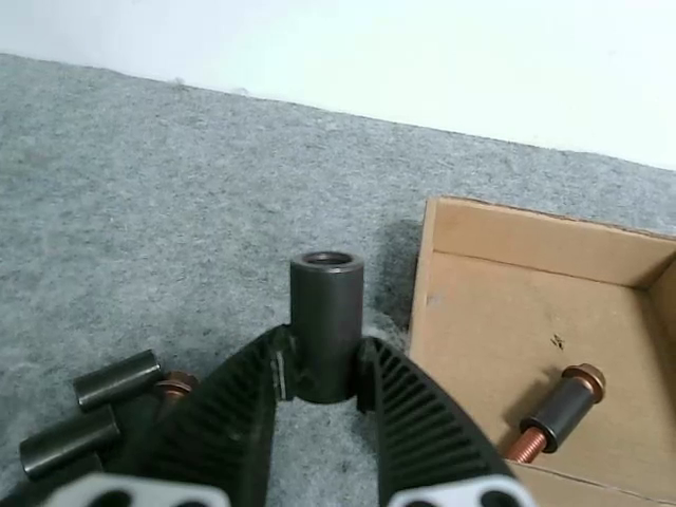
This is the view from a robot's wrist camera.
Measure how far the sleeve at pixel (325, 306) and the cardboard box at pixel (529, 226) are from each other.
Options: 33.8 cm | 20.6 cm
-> 20.6 cm
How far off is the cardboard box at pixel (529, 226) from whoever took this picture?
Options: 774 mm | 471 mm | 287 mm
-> 287 mm
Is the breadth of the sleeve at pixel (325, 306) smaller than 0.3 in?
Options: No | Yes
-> No
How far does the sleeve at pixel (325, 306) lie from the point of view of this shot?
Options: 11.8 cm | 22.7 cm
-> 11.8 cm
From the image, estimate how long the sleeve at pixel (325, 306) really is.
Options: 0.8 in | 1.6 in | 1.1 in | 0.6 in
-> 1.6 in
